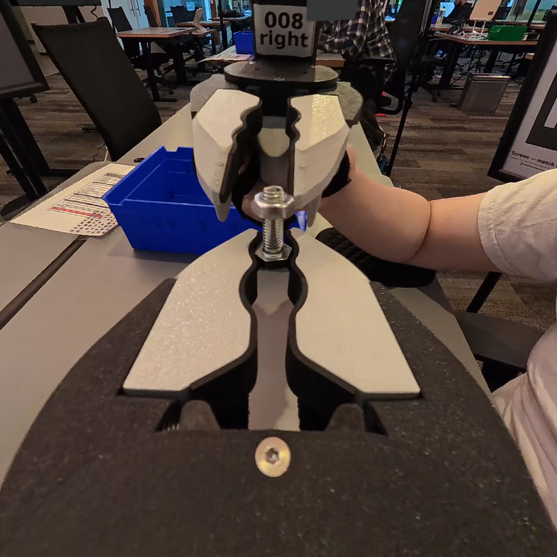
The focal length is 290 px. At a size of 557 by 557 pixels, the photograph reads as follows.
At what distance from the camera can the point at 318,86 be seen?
16.2 centimetres

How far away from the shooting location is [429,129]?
3.070 metres

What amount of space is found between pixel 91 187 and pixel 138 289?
374 mm

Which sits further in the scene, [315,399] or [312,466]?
[315,399]

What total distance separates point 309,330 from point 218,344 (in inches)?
0.94

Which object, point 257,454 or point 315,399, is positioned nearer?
point 257,454

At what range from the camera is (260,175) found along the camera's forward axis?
0.627 feet

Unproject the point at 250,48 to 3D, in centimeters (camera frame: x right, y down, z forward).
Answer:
(-16.9, -138.2, 163.3)

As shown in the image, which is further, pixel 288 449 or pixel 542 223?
pixel 542 223

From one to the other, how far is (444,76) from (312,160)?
5.621 meters

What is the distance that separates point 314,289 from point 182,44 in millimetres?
5786

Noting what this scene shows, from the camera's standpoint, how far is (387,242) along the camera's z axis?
37.8cm

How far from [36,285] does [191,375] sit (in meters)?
0.487

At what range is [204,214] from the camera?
0.404m

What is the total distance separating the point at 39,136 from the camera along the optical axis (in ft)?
9.266

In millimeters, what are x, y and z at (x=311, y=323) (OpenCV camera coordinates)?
(9, 12, 82)

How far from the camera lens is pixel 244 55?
1.652 meters

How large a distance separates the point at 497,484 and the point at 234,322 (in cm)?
6.1

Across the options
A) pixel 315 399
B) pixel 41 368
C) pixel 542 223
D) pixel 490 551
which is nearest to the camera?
pixel 490 551

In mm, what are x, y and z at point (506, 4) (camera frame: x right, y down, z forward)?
(3865, -4661, 4584)

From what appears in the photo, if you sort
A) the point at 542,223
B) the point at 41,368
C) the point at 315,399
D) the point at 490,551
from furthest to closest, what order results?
1. the point at 41,368
2. the point at 542,223
3. the point at 315,399
4. the point at 490,551

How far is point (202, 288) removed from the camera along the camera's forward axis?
9.2 centimetres

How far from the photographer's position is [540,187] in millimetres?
296
